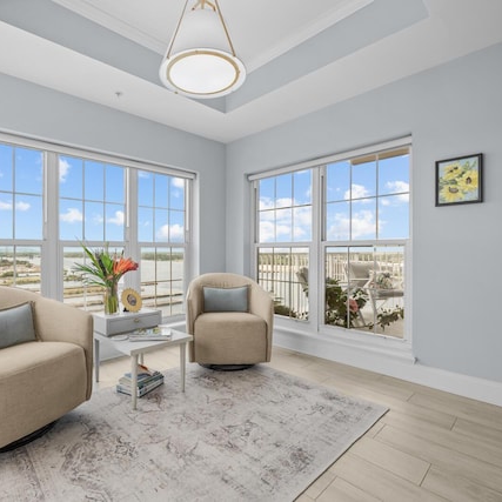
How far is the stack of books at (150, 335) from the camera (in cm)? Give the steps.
Endpoints: (128, 338), (171, 336)
True size ~ 32.6 cm
Apparent size = sqrt((171 - 128)**2 + (338 - 336)**2) = 43 px
Focal length ~ 330 px
Depth = focal length * true size / apparent size = 330 * 32.6 / 43 = 250.2 cm
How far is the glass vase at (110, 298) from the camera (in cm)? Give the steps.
Endpoints: (110, 286), (111, 314)
True size ~ 22.6 cm
Apparent size = sqrt((111 - 110)**2 + (314 - 286)**2) = 28 px
Depth = focal length * true size / apparent size = 330 * 22.6 / 28 = 266.4 cm
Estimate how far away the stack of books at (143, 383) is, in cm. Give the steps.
Endpoints: (121, 394), (157, 371)
True size ~ 33.1 cm
Apparent size = sqrt((157 - 121)**2 + (394 - 371)**2) = 43 px
Depth = focal length * true size / apparent size = 330 * 33.1 / 43 = 254.0 cm
